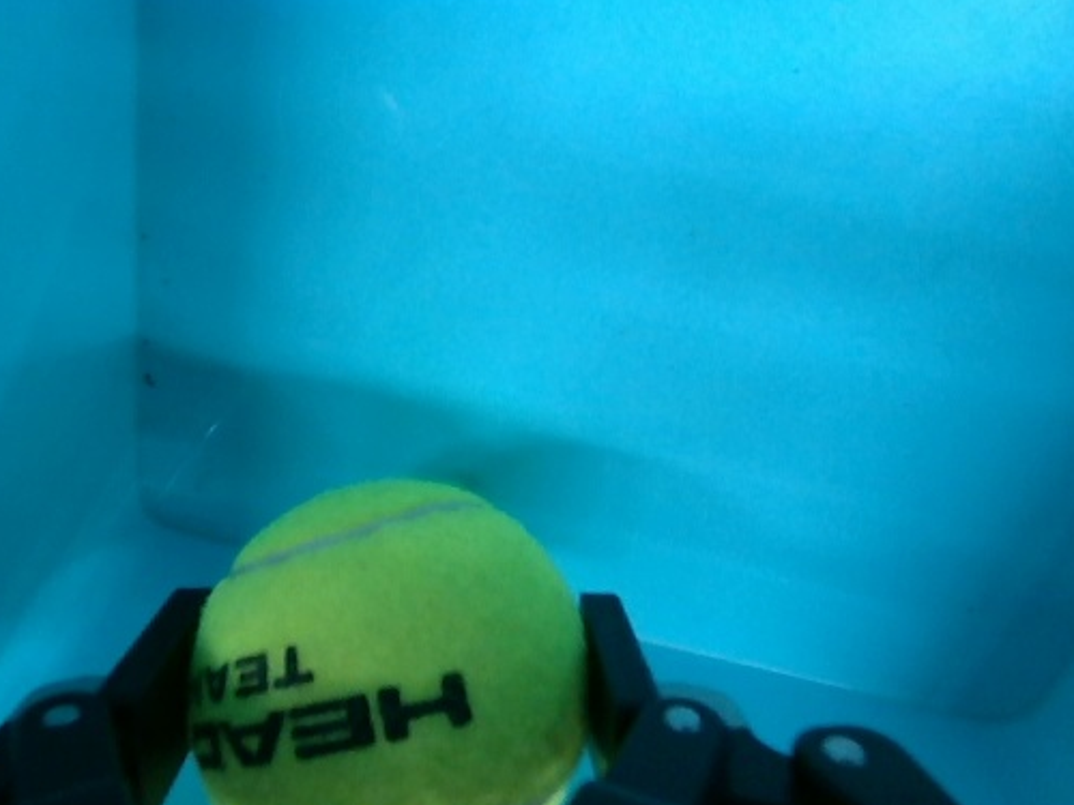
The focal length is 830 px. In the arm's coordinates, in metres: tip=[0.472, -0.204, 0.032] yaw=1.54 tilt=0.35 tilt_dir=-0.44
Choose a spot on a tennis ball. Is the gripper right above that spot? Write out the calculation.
Tennis ball: at (387, 681)
Spot straight below the gripper: (428, 521)
Error right in the picture: about 0.006 m, after correcting for the viewing angle (in raw pixels, the point is left of the landing spot)
Error up in the picture: about 0.027 m, after correcting for the viewing angle (in raw pixels, the point is below the landing spot)
Picture right, in the arm's axes = (cos(yaw), sin(yaw)) = (cos(1.54), sin(1.54)) = (0.031, 1.000)
Picture up, in the arm's axes = (-sin(yaw), cos(yaw)) = (-1.000, 0.031)
Move = error right * picture right + error up * picture up = 0.006 * (0.031, 1.000) + 0.027 * (-1.000, 0.031) = (-0.027, 0.007) m
New position = tip + move = (0.472, -0.204) + (-0.027, 0.007) = (0.445, -0.197) m
Distance to move = sqrt((-0.027)^2 + 0.007^2) = 0.028 m
Lined up (within 0.02 m)? 0.028 >= 0.02, so no
